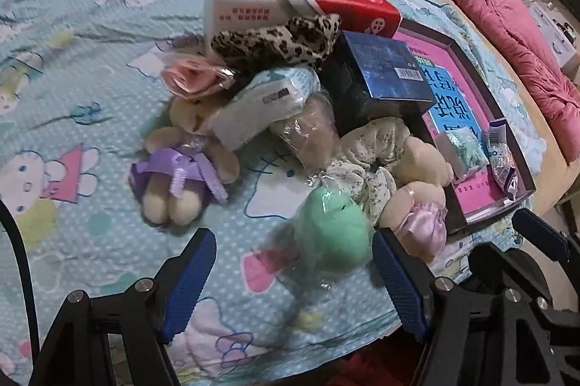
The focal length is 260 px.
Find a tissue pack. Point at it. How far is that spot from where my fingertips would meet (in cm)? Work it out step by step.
Where the fingertips would meet: at (295, 230), depth ≈ 13.1 cm
Tissue pack: at (256, 108), depth ≈ 13.2 cm
Ahead = object depth − fingertip depth = 13.2 − 13.1 = 0.1 cm
Right of the fingertips ≈ -2.0 cm
Down from the fingertips ≈ -6.3 cm
Straight-line distance = √(ahead² + right² + down²) = √(0.1² + (-2.0)² + (-6.3)²) = 6.6 cm
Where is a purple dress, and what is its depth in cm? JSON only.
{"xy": [184, 164], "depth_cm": 13.6}
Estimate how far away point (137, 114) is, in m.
0.171
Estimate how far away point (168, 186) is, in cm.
14.1
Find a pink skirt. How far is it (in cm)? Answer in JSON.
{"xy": [425, 225], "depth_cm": 15.6}
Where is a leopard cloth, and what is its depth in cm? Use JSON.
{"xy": [278, 41], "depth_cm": 14.1}
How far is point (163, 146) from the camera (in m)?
0.152
